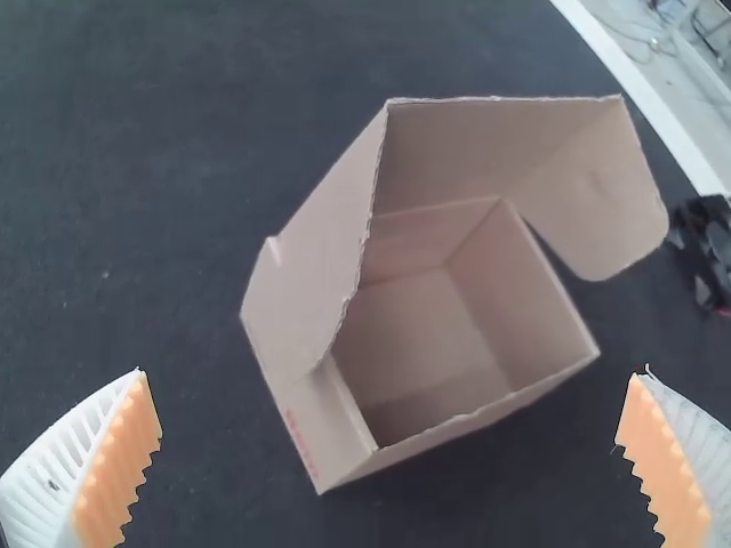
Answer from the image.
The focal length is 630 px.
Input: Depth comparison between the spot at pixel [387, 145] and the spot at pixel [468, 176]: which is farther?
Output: the spot at pixel [468, 176]
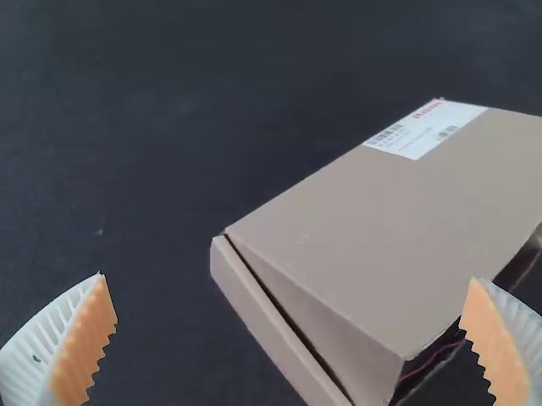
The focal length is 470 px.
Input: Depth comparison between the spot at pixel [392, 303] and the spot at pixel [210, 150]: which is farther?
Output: the spot at pixel [210, 150]
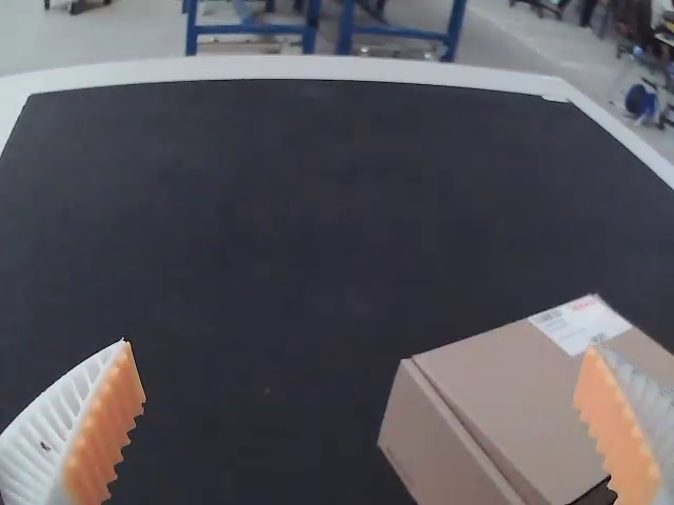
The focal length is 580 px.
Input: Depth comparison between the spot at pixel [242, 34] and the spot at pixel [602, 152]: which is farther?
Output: the spot at pixel [242, 34]
